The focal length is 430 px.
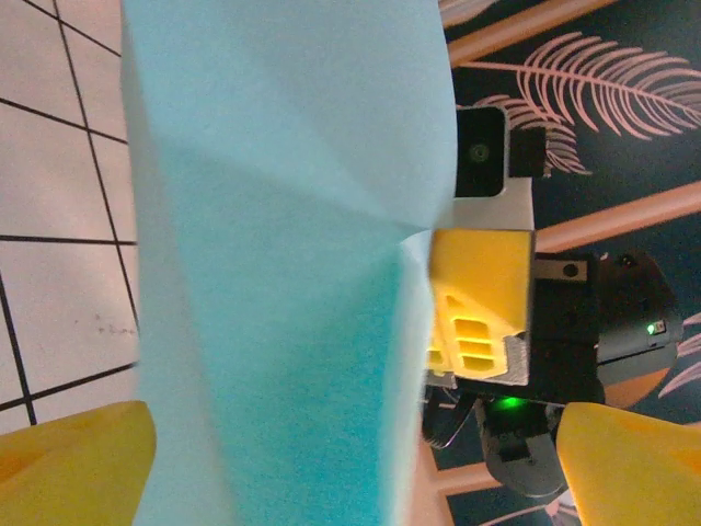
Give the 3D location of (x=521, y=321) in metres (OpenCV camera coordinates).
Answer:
(0.051, 0.017, 0.128)

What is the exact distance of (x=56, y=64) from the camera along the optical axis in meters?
0.35

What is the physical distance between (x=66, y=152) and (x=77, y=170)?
1.5 cm

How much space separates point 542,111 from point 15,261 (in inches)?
28.46

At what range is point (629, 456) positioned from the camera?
7.2cm

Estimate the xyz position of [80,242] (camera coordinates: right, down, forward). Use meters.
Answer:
(-0.201, -0.017, 0.322)

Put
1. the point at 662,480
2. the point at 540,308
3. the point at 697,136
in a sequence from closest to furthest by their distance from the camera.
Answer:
the point at 662,480 < the point at 540,308 < the point at 697,136

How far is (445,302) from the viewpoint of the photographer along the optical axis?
0.13 metres

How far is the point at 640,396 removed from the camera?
25.03 inches

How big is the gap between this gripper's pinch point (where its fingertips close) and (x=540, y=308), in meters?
0.12

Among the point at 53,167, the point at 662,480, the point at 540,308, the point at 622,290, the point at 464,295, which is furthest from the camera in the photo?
the point at 53,167

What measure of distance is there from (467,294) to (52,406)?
0.27 meters

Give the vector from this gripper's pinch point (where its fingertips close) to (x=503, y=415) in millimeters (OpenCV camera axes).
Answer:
(95, 60, 176)

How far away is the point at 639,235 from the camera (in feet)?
2.13

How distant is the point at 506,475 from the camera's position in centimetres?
26.6

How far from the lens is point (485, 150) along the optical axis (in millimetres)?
201

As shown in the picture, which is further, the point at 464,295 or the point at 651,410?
the point at 651,410

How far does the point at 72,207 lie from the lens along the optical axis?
325 mm

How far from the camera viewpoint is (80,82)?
0.37 meters

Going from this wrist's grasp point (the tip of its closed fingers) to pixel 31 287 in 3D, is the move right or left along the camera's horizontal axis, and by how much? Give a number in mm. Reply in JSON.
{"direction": "left", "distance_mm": 205}

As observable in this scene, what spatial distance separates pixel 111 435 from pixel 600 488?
0.298 feet

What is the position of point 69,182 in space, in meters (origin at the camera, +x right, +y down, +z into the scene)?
(-0.214, -0.064, 0.329)

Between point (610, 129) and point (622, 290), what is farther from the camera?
point (610, 129)

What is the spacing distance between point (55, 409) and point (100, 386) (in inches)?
1.42

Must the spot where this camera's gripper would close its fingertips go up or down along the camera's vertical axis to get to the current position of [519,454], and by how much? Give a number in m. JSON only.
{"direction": "down", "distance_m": 0.080}

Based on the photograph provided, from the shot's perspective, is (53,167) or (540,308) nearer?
(540,308)

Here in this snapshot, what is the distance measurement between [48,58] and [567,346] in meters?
0.42
